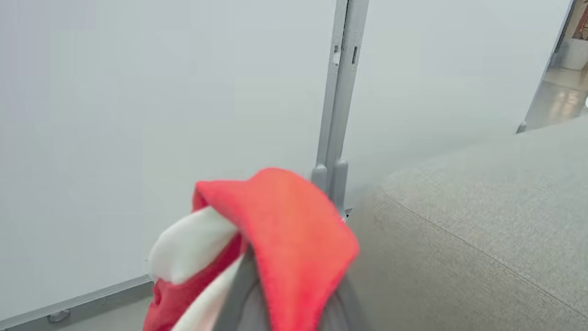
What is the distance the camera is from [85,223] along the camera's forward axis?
603 mm

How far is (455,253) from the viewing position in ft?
1.436

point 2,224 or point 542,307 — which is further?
point 2,224

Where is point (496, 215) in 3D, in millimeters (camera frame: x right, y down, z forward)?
(271, 67, 475)

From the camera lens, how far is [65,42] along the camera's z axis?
0.490m

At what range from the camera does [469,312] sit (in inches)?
15.96

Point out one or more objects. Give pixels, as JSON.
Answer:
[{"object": "clothing", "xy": [281, 219]}]

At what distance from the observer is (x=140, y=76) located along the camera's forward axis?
1.889 ft

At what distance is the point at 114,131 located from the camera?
58.5cm

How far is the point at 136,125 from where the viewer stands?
60.0cm

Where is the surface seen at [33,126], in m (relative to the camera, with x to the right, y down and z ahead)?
(-0.386, -0.059, 0.512)

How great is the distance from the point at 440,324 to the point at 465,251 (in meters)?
0.096

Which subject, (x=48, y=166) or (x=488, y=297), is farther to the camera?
(x=48, y=166)

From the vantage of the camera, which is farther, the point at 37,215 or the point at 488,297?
the point at 37,215

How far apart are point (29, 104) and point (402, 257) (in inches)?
22.42

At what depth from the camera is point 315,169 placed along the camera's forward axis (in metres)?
0.849

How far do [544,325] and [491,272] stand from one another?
7.2 centimetres

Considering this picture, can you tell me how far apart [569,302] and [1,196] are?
0.763 metres
